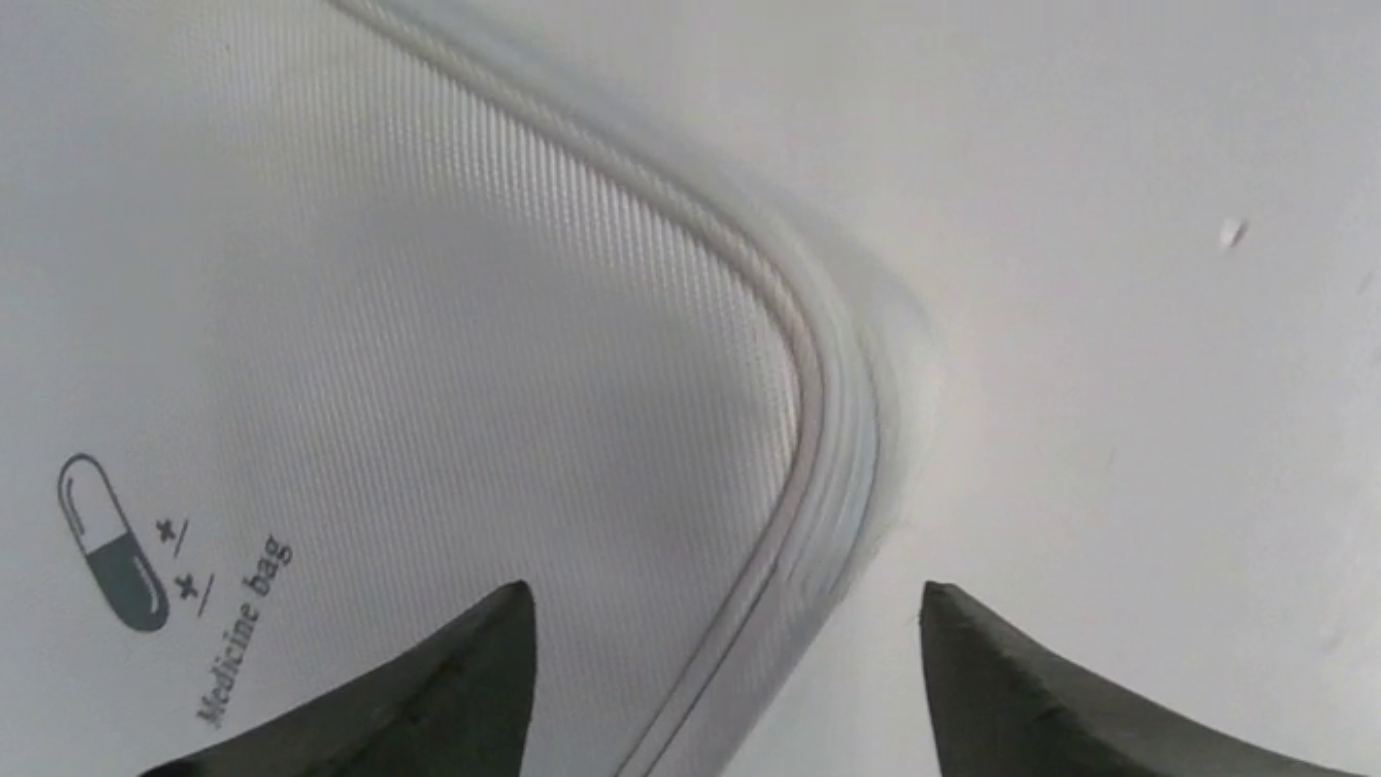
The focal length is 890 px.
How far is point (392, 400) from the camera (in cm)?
17.2
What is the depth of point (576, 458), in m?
0.17
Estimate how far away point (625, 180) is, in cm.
15.0
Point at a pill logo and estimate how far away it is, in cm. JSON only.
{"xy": [118, 561], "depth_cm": 20.3}
